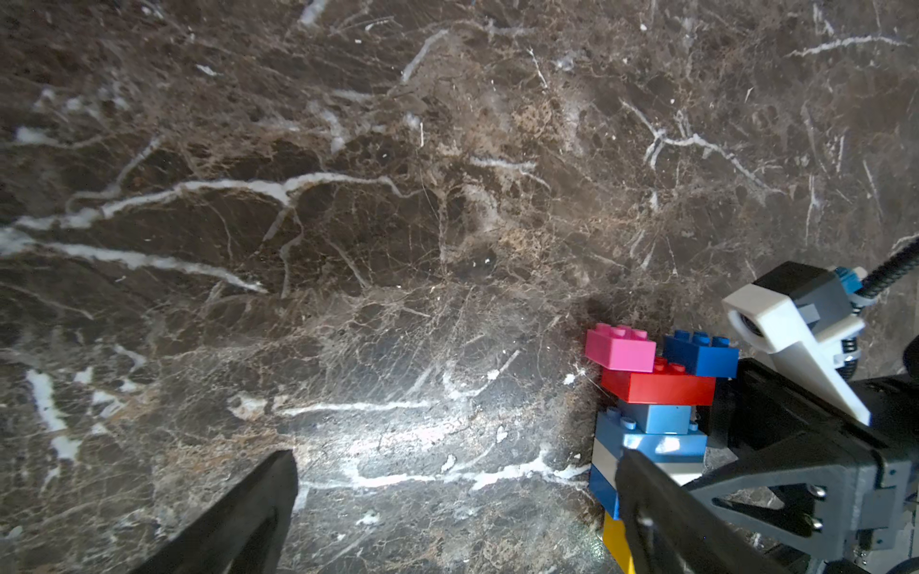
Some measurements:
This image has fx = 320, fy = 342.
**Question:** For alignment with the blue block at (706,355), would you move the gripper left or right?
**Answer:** right

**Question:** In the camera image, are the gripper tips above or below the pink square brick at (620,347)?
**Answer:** below

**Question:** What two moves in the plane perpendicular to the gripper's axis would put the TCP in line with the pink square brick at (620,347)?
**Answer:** 10.9 cm right, 4.0 cm down

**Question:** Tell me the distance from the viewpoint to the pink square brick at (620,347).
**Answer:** 21.1 cm

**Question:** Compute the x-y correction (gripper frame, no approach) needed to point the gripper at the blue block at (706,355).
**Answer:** 17.3 cm right, 5.0 cm down

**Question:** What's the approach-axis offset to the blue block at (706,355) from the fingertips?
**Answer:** 11.4 cm

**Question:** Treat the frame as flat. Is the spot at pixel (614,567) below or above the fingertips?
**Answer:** below

